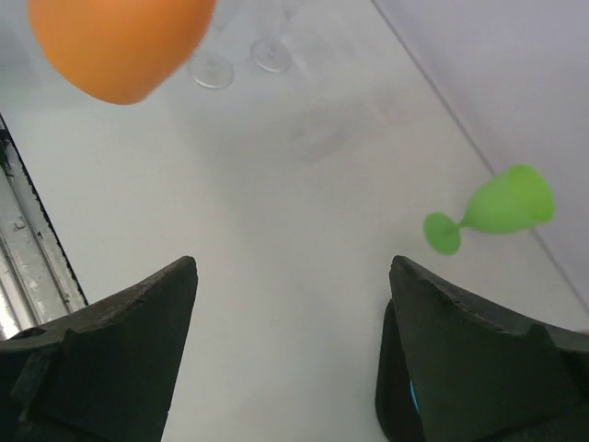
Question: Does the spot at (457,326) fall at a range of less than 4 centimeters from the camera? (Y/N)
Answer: N

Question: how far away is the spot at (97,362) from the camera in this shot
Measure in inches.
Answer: approximately 3.0 inches

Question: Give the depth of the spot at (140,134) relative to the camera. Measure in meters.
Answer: approximately 0.474 meters

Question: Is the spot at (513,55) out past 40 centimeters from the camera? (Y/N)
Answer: Y

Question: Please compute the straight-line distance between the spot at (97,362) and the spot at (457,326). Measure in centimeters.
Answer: approximately 8.3 centimeters

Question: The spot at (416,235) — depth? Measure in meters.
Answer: approximately 0.584 meters

